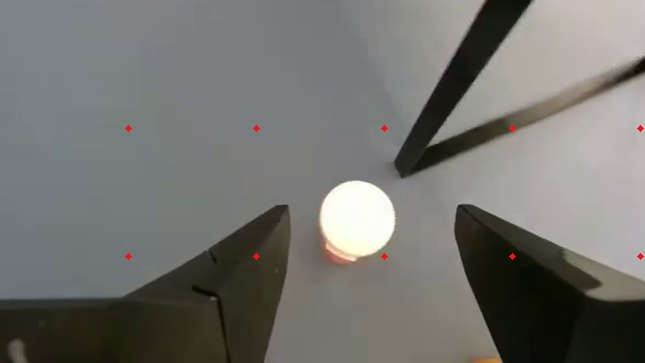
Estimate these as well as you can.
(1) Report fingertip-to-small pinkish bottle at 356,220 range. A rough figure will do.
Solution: ~0.01 metres
